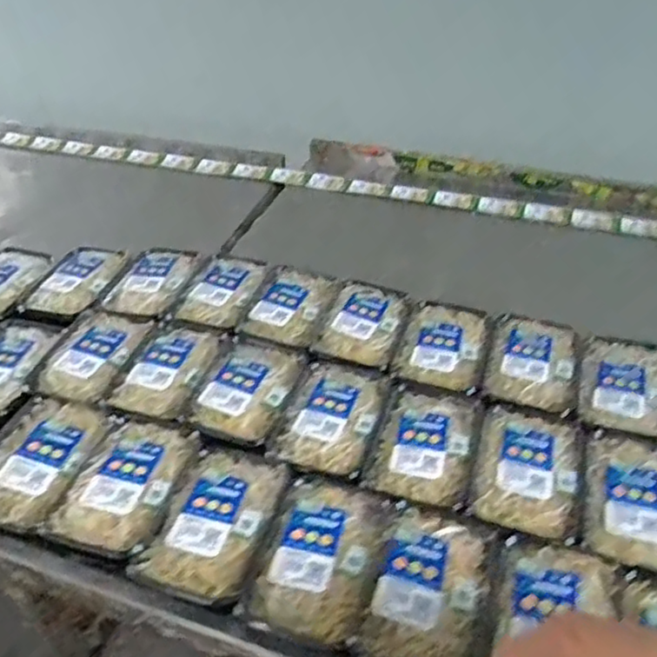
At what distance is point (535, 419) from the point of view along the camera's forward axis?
2.763ft

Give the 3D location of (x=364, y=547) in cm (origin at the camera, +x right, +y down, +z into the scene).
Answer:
(3.8, 23.4, 69.6)

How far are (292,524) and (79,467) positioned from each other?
11.08 inches

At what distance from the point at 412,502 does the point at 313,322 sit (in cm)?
34.8

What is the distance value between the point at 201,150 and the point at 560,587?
1292 millimetres

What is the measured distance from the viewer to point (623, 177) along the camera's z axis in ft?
4.417

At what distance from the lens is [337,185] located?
4.898 feet

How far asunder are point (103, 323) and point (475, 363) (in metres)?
0.555

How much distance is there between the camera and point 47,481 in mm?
774

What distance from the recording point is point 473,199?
1.377 m

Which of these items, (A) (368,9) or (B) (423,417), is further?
(A) (368,9)

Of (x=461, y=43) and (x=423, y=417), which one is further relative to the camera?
(x=461, y=43)

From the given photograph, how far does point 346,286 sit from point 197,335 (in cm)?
25.3

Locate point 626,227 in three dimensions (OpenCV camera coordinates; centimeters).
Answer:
(58.8, -20.0, 129.1)

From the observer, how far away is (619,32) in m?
0.824

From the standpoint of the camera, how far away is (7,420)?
2.769 ft

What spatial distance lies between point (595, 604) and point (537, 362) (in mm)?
352

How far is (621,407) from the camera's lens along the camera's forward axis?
33.95 inches

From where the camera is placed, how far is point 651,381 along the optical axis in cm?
89.0

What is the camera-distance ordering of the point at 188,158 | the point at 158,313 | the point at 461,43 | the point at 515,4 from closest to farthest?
the point at 158,313 < the point at 515,4 < the point at 461,43 < the point at 188,158

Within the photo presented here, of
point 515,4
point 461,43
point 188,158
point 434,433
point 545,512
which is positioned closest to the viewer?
point 545,512

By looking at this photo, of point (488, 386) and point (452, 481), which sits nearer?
point (452, 481)

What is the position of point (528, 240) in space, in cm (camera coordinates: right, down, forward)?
(43.0, -18.9, 140.1)
